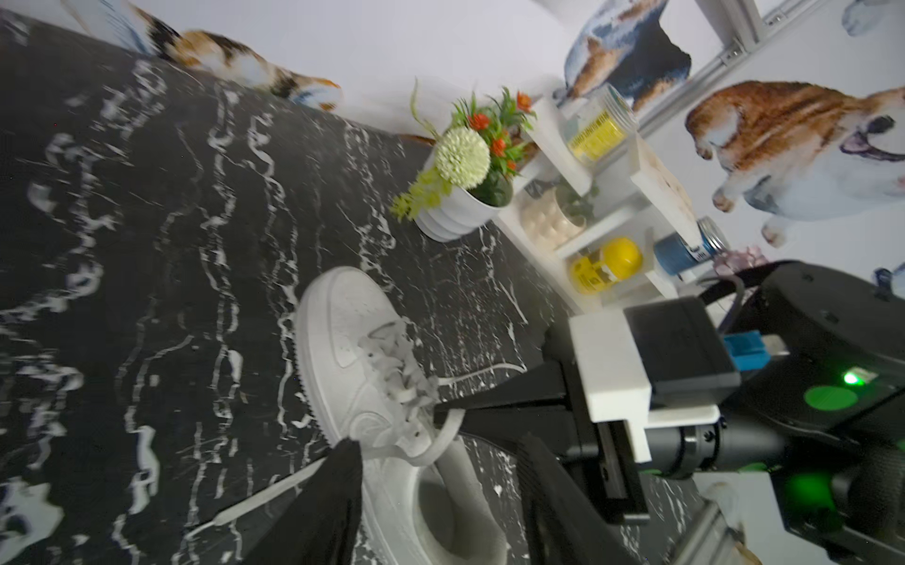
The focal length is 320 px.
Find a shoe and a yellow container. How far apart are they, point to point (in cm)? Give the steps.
Shoe: at (372, 395), depth: about 27.1 cm
Yellow container: at (598, 269), depth: about 59.4 cm
Difference in the image plane: about 37.0 cm
Depth difference = 59.4 - 27.1 = 32.3 cm
Straight-line distance = sqrt(difference in the image plane^2 + depth difference^2) = sqrt(37.0^2 + 32.3^2) = 49.1 cm
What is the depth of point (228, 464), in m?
0.25
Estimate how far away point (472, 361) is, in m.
0.43
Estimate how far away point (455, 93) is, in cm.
54.2
